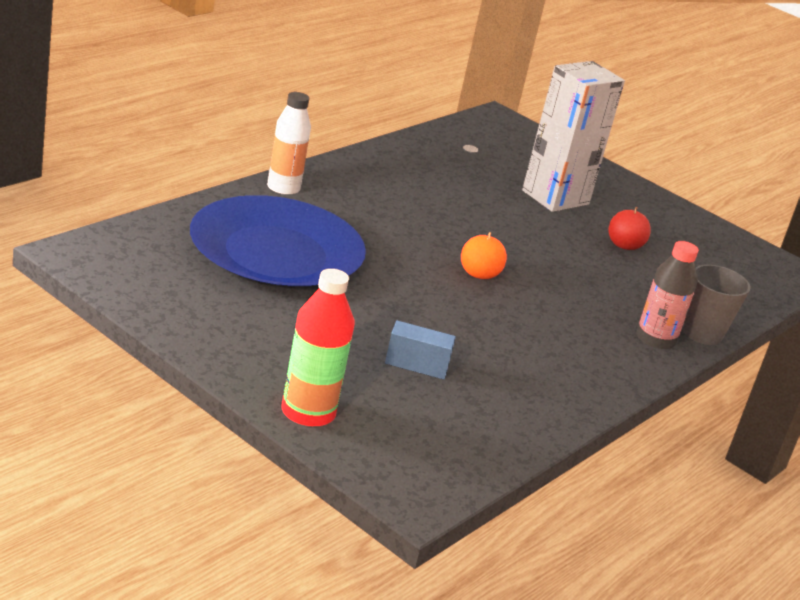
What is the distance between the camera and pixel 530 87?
16.078 ft

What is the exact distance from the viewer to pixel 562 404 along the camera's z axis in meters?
1.704

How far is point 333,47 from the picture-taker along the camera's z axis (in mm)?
4872

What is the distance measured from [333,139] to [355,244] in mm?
2395

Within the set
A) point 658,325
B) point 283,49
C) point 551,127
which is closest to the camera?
point 658,325

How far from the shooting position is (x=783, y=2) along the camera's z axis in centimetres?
629.6

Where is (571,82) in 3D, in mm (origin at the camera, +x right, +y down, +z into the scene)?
(246, -312, 2053)

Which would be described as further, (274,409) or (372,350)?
(372,350)

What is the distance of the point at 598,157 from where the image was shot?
213.3cm

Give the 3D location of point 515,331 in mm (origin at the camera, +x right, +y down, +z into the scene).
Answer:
(147, 40, 1825)

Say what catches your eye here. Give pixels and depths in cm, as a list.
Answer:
- box (572, 135): 207.1 cm
- plate (276, 239): 190.2 cm

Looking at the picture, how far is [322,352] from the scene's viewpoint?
4.997ft

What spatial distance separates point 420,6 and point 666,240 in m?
3.427

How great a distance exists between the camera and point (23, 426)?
2.856 metres

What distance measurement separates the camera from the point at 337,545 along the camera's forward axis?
273.1cm

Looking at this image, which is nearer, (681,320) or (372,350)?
(372,350)

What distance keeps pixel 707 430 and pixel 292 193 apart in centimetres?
160.8

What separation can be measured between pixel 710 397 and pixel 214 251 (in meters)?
1.902
